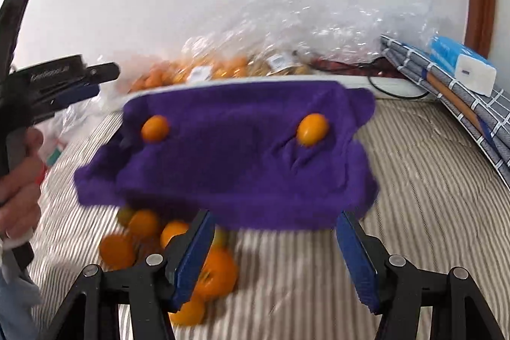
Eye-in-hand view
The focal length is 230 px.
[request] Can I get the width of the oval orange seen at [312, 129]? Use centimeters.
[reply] Something like 4 centimeters.
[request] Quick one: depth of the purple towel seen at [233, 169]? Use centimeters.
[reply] It's about 26 centimeters away.
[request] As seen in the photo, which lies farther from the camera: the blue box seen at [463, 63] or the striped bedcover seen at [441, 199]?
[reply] The blue box lies farther out.
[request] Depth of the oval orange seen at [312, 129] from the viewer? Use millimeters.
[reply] It's 258 millimeters away.
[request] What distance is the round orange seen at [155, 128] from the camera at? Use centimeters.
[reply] About 30 centimeters from the camera.
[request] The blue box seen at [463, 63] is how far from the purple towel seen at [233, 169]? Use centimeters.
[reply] Looks like 39 centimeters.
